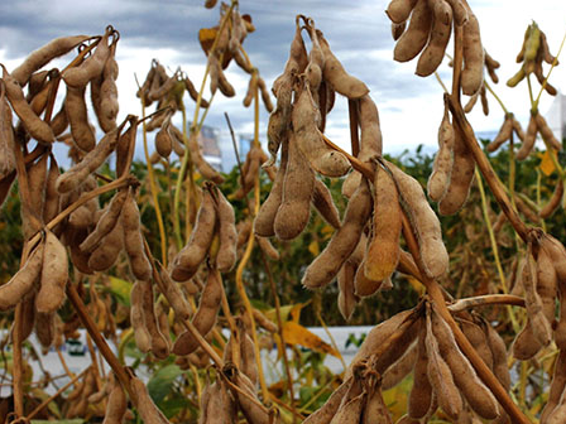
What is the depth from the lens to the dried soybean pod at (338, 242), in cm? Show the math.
Edge pixels: (369, 183), (305, 288)
Real size across the view ≈ 6.8 cm
Size in pixels = √((369 − 305)² + (288 − 183)²) = 123 px
Focal length ≈ 860 px
Distance = focal length × real size ÷ size in pixels = 860 × 6.8 ÷ 123 = 47.5 cm
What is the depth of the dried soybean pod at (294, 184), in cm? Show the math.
Edge pixels: (298, 148), (281, 239)
Real size across the view ≈ 5.0 cm
Size in pixels = √((298 − 281)² + (239 − 148)²) = 93 px
Distance = focal length × real size ÷ size in pixels = 860 × 5.0 ÷ 93 = 46.2 cm
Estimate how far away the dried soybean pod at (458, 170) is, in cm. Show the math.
Edge pixels: (460, 129), (444, 215)
Real size across the view ≈ 5.8 cm
Size in pixels = √((460 − 444)² + (215 − 129)²) = 87 px
Distance = focal length × real size ÷ size in pixels = 860 × 5.8 ÷ 87 = 57.3 cm
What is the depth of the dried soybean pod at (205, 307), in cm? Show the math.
Edge pixels: (218, 271), (179, 355)
Real size across the view ≈ 8.3 cm
Size in pixels = √((218 − 179)² + (355 − 271)²) = 93 px
Distance = focal length × real size ÷ size in pixels = 860 × 8.3 ÷ 93 = 76.8 cm
